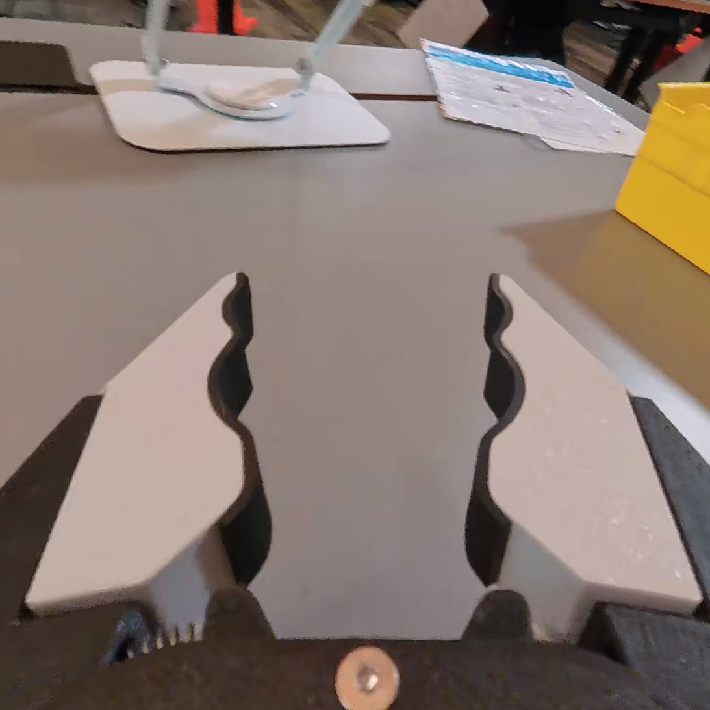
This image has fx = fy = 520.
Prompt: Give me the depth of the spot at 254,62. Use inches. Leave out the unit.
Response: 21.0

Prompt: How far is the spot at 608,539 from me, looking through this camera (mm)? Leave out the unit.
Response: 68

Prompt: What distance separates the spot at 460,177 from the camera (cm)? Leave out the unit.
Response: 43.4

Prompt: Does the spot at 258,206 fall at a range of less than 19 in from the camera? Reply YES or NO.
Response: YES

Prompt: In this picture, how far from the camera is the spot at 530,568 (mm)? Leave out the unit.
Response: 69

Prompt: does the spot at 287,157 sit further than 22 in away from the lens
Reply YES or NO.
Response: NO

